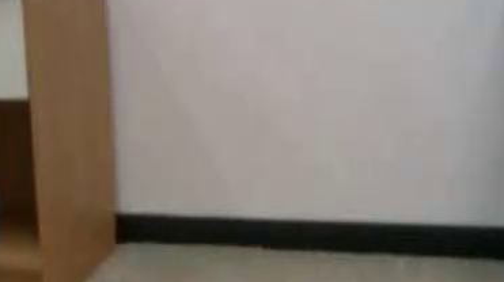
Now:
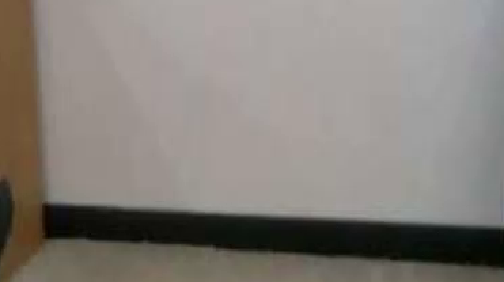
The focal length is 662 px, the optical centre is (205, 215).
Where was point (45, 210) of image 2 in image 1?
[117, 219]
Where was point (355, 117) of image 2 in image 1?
[381, 136]
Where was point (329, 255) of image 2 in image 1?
[360, 253]
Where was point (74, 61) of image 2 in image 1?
[143, 93]
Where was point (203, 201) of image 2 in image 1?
[252, 209]
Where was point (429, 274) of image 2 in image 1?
[445, 266]
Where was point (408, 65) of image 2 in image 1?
[425, 92]
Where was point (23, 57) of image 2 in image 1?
[102, 90]
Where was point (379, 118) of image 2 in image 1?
[401, 137]
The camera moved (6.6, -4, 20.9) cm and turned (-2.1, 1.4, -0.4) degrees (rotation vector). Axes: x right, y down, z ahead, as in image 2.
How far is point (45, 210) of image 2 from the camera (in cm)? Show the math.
In image 1: (117, 219)
Lens distortion: small
Corrected for the turn = (117, 219) rotated by (2.1, -1.4, 0.4) degrees = (100, 194)
Shift in x = 100 - 45 = 55 px
Pixels from centre = 100 - 205 = -105 px
Depth = (focal length · move right - pixels from centre · move ahead) / shift = (662 · 6.6 - (-105) · 20.9) / 55 = (4369.2 - (-2194.5)) / 55 = 6563.7 / 55 = 119.3 cm
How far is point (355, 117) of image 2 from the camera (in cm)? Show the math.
In image 1: (381, 136)
Lens distortion: small, but non-square pixels can throw off triangulation
Depth by eye ≈ 105.2 cm
